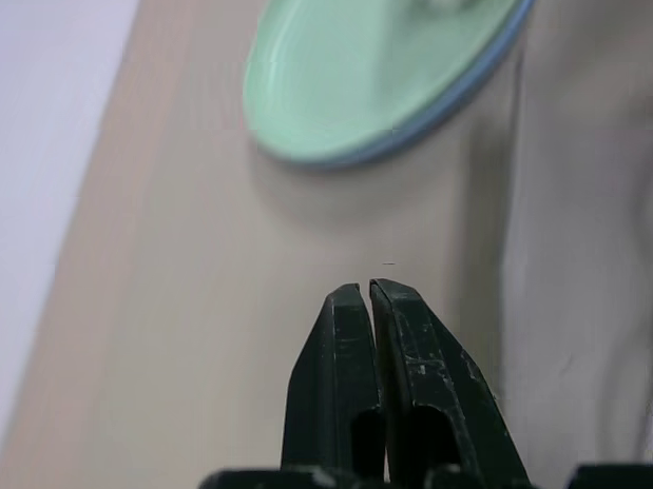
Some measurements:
How far away does point 464,485 sit from the point where this was shot? [centimetres] Return JSON. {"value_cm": 5.2}
Looking at this photo, what's the depth of the stacked plates at 378,90? [centimetres] Return JSON. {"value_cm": 22.4}
Camera distance of point 292,411? [centimetres] Return JSON. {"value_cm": 6.3}
Depth estimate for point 606,192, please. [centimetres] Return JSON. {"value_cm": 14.2}
Report the depth value at point 422,282. [centimetres] Return JSON. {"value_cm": 17.7}
Seen from the camera, which is farther off, point 305,93 or point 600,284? Return JSON. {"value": "point 305,93"}
What's the spatial distance between point 305,93 and the stacked plates at 378,90? [centimetres] Return JSON. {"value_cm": 5.8}
Point 292,411 is how far from point 464,485? [centimetres] Return JSON. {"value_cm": 2.5}
